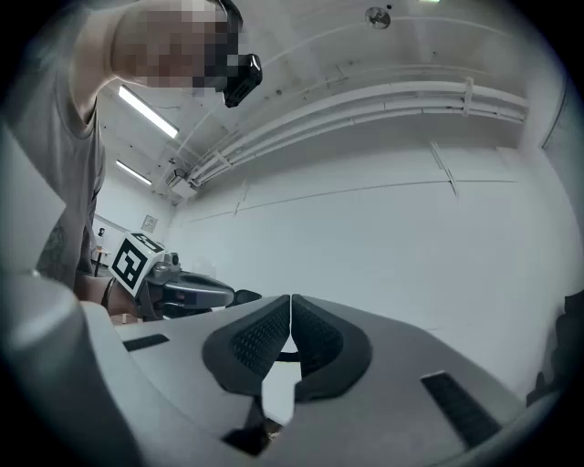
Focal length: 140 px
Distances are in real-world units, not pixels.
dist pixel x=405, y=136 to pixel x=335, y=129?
Pixel x=335, y=129 lies at a distance from pixel x=405, y=136 of about 0.88 meters.
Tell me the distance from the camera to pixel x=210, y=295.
Pixel x=210, y=295 is at a depth of 0.17 meters.
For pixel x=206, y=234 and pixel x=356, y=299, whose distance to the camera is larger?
Comparing pixel x=356, y=299 and pixel x=206, y=234, the more distant object is pixel x=206, y=234.
